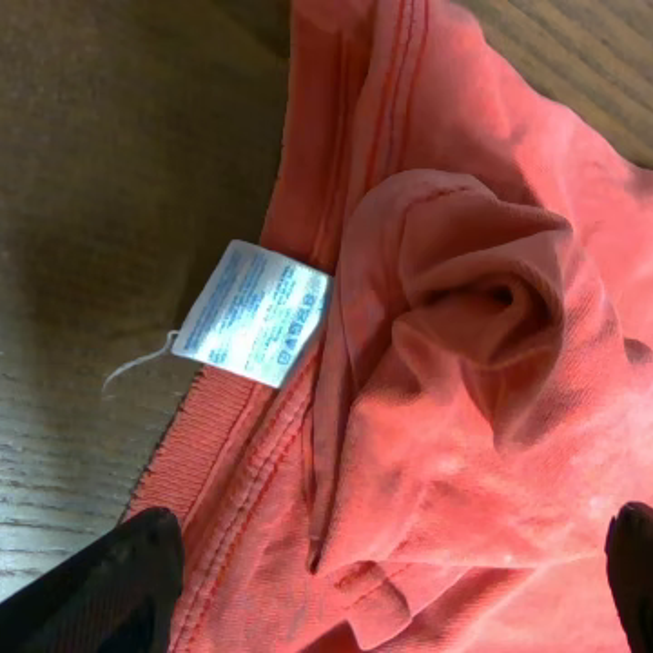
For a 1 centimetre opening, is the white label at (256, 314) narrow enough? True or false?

False.

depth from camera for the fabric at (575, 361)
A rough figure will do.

14 centimetres.

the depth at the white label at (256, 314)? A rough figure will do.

15 centimetres.

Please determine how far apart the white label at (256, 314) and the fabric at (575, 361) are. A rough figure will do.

8 centimetres.

